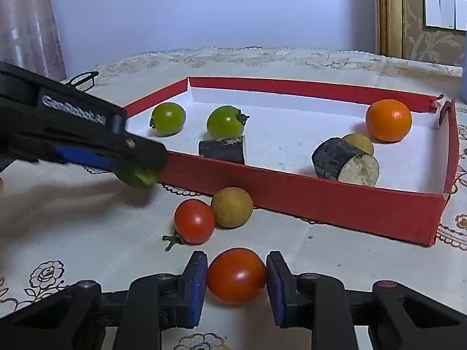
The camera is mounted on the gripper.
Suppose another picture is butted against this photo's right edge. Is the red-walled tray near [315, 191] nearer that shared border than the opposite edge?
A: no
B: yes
B
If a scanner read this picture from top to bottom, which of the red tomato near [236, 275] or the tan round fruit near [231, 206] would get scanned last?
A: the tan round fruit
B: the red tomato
B
